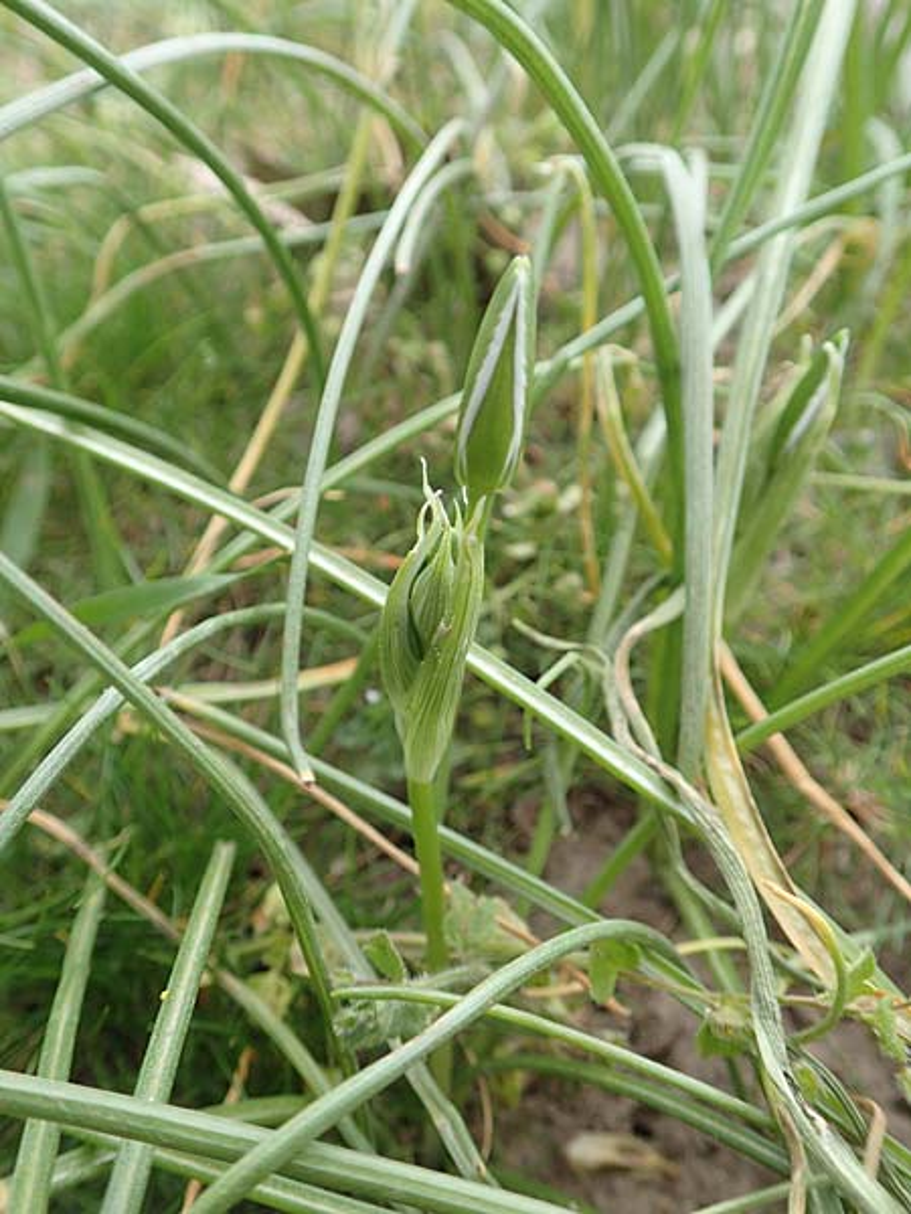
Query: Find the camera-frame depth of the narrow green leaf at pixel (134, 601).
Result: 0.278 m
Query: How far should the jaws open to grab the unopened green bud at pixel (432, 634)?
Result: 0.011 m
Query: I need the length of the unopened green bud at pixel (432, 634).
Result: 0.033 m
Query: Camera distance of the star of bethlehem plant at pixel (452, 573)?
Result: 0.220 m
